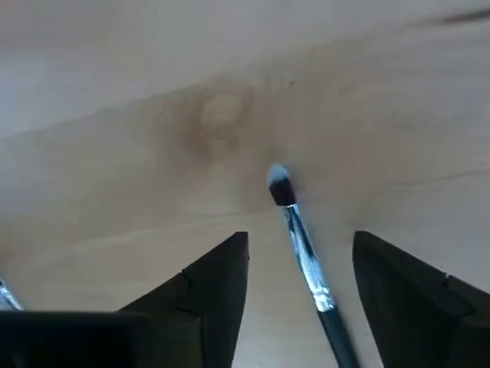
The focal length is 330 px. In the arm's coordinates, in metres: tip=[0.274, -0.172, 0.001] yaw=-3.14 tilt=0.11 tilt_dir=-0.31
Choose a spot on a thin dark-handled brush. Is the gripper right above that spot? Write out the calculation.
Thin dark-handled brush: at (300, 245)
Going straight down, the gripper lands at: (291, 236)
Gap right in the picture ≈ 0.004 m
Gap up in the picture ≈ -0.003 m
Picture right, in the arm's axes = (cos(yaw), sin(yaw)) = (cos(-3.14), sin(-3.14)) = (-1.000, -0.002)
Picture up, in the arm's axes = (-sin(yaw), cos(yaw)) = (0.002, -1.000)
Move = gap right × picture right + gap up × picture up = 0.004 × (-1.000, -0.002) + (-0.003) × (0.002, -1.000) = (-0.004, 0.003) m
Target = tip + move = (0.274, -0.172) + (-0.004, 0.003) = (0.270, -0.169) m
Distance to move = √((-0.004)² + 0.003²) = 0.005 m
Lined up (within 0.02 m)? 0.005 < 0.02, so yes
